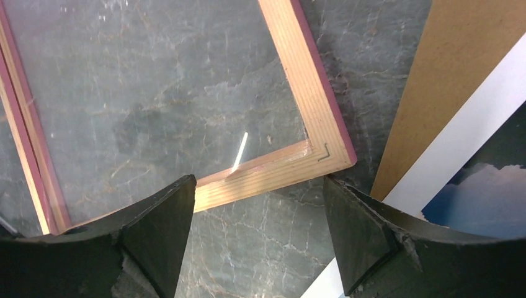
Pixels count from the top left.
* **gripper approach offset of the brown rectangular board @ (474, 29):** 0.03 metres
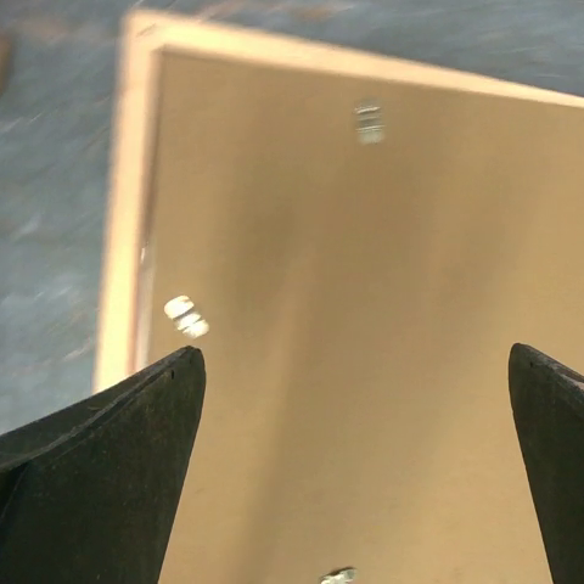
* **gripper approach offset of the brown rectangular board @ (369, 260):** 0.12 metres
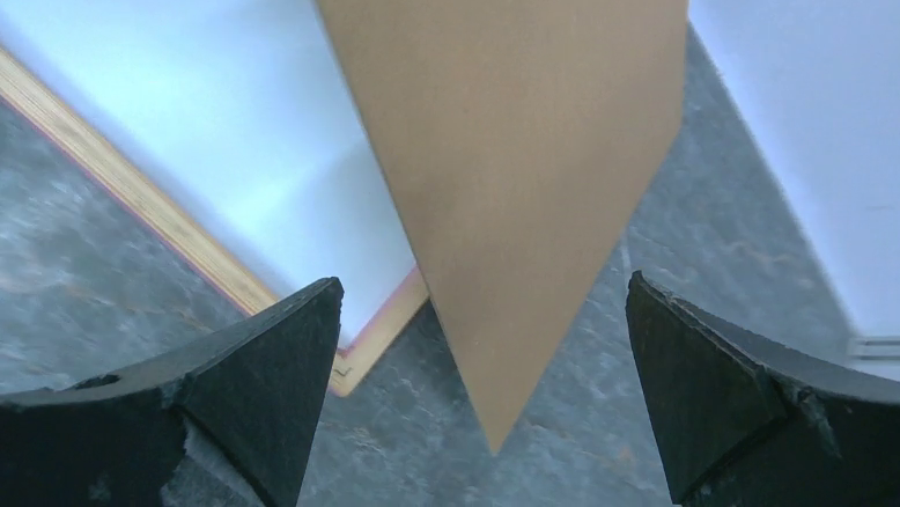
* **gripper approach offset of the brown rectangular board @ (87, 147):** 0.10 metres
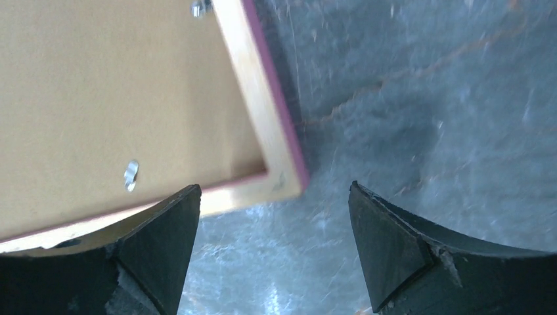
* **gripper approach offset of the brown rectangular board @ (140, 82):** 0.08 metres
